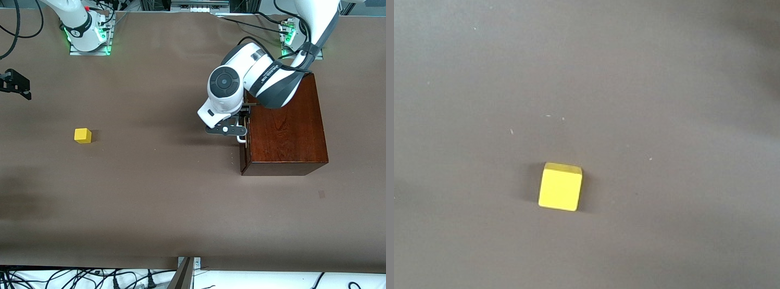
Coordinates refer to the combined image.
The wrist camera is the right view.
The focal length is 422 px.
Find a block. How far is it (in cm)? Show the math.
Position in the image: (560, 188)
Edge pixels: (539, 184), (581, 190)
Apparent size = √((581 - 539)² + (190 - 184)²) = 42 px
Actual size ≈ 5.4 cm
Distance from the camera = focal length × actual size / apparent size = 422 × 5.4 / 42 = 54.3 cm
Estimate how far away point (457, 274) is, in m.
0.61
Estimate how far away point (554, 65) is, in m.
0.56
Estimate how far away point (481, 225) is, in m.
0.59
